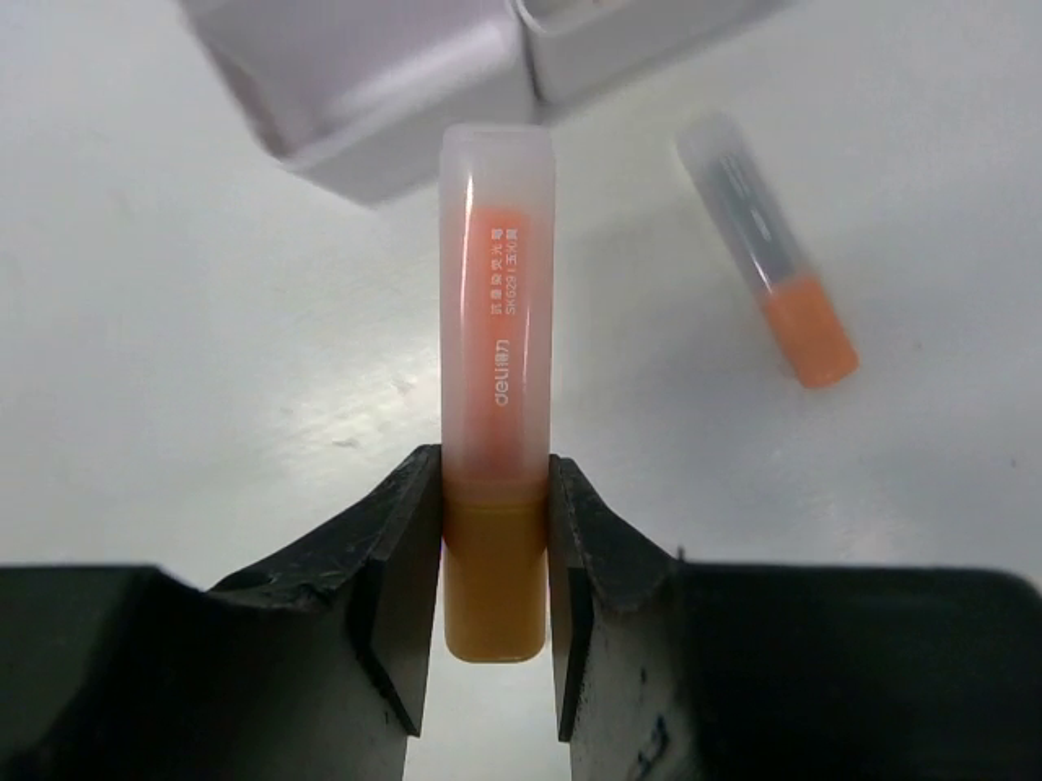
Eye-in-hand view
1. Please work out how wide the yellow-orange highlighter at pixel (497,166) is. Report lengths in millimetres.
roughly 23 millimetres
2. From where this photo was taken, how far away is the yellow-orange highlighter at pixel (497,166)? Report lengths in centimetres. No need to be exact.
The camera is 13 centimetres from the yellow-orange highlighter at pixel (497,166).
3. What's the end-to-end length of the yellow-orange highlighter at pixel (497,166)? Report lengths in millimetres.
I'd say 113 millimetres.
